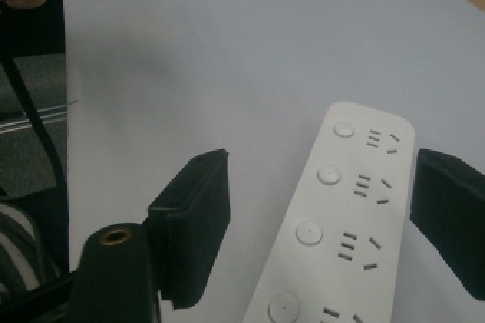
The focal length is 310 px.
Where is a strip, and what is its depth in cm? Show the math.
Location: (349, 216)
Edge pixels: (287, 211), (402, 227)
Span in the image = sqrt((402 - 287)**2 + (227 - 211)**2) = 116 px
True span ~ 6.8 cm
Depth = focal length * true span / span in the image = 310 * 6.8 / 116 = 18.2 cm
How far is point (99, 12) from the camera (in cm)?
36.1
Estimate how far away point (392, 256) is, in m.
0.172
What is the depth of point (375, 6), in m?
0.421
